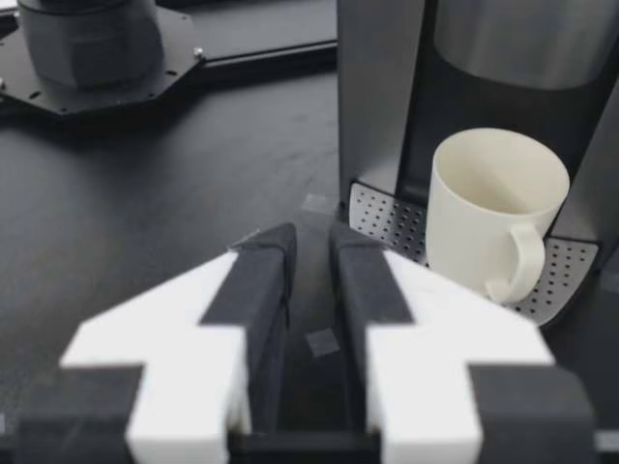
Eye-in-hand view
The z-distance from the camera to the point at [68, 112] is 0.556 m.
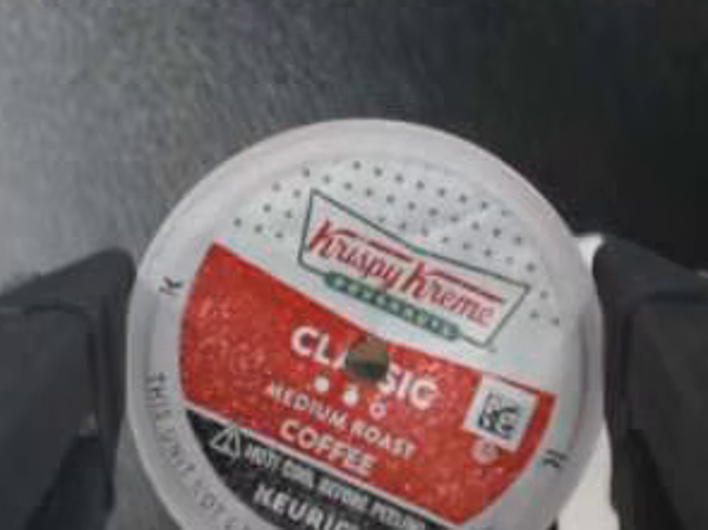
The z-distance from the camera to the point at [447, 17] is 0.244 m.
